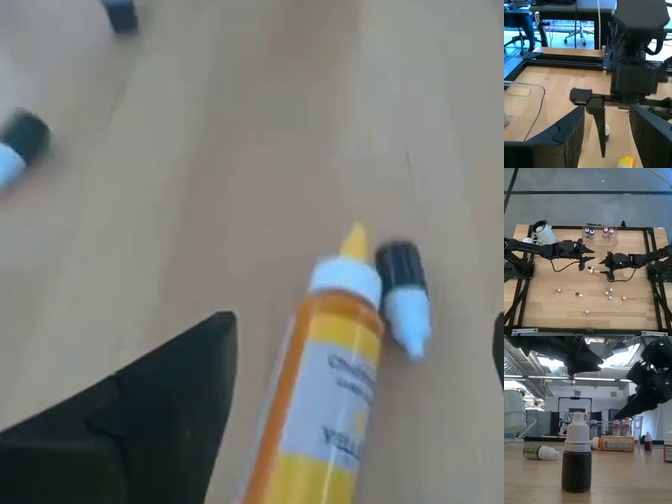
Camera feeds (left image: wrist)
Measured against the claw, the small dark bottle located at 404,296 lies right.
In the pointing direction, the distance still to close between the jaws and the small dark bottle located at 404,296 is 8.2 cm.
